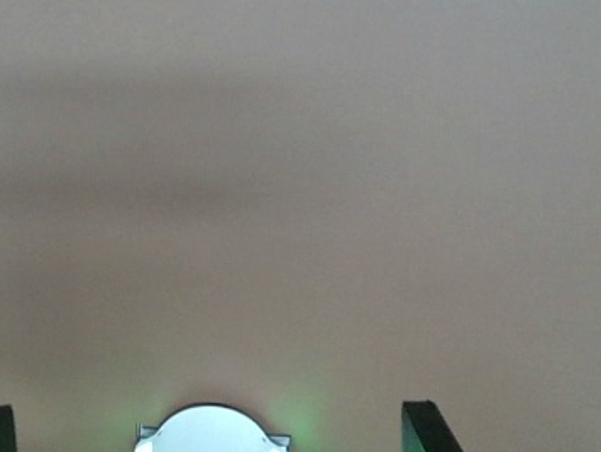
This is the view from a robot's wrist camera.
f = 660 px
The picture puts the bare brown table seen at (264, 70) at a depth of 0.644 m.
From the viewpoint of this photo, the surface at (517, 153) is 0.682 m away.
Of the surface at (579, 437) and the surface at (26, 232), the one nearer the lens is the surface at (26, 232).
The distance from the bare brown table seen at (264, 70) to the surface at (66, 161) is 0.232 m.
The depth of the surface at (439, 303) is 0.749 m.
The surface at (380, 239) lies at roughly 0.718 m from the camera.
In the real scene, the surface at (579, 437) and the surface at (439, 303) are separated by 0.252 m, point to point.
